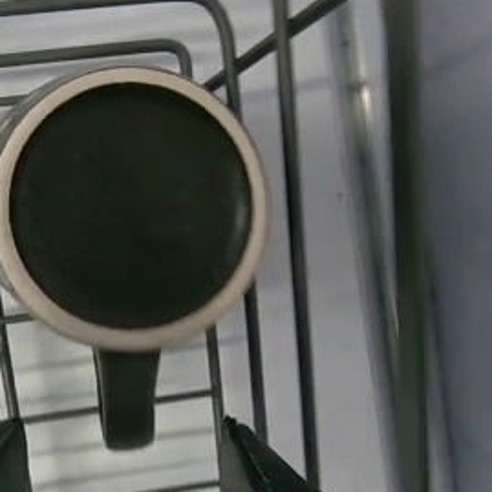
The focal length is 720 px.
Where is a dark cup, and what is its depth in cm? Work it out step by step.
Location: (121, 187)
Edge pixels: (44, 87), (203, 330)
Size in the image = sqrt((203 - 44)^2 + (330 - 87)^2) = 290 px
Actual size: about 5.1 cm
Distance = focal length * actual size / size in the image = 720 * 5.1 / 290 = 12.7 cm
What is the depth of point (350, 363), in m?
0.25
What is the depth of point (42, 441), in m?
0.24
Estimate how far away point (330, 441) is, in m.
0.25
